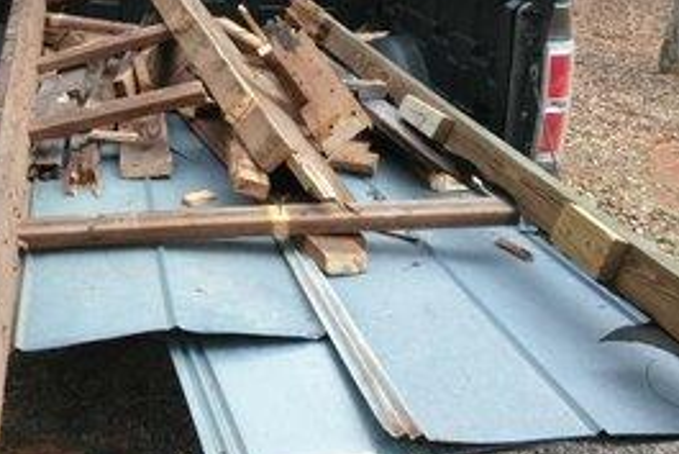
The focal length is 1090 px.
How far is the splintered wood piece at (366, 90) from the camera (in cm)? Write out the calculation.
Endpoints: (344, 83), (388, 89)
Actual size ≈ 18.0 cm
Apparent size = √((388 − 344)² + (89 − 83)²) = 44 px
Depth = focal length × actual size ÷ apparent size = 1090 × 18.0 ÷ 44 = 445.9 cm
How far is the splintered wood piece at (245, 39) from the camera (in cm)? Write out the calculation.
Endpoints: (214, 18), (269, 51)
Actual size ≈ 28.0 cm
Apparent size = √((269 − 214)² + (51 − 18)²) = 64 px
Depth = focal length × actual size ÷ apparent size = 1090 × 28.0 ÷ 64 = 476.9 cm
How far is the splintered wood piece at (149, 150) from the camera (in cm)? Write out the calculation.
Endpoints: (149, 115), (149, 179)
Actual size ≈ 23.3 cm
Apparent size = 179 − 115 = 64 px
Depth = focal length × actual size ÷ apparent size = 1090 × 23.3 ÷ 64 = 396.8 cm
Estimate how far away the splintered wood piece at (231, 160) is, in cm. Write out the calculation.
Endpoints: (196, 117), (265, 201)
Actual size ≈ 36.0 cm
Apparent size = √((265 − 196)² + (201 − 117)²) = 109 px
Depth = focal length × actual size ÷ apparent size = 1090 × 36.0 ÷ 109 = 360.0 cm
